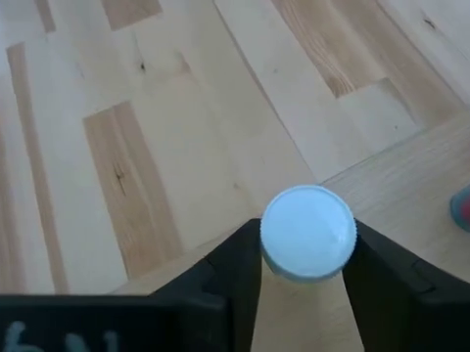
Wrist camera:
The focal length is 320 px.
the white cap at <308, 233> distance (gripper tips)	20 mm
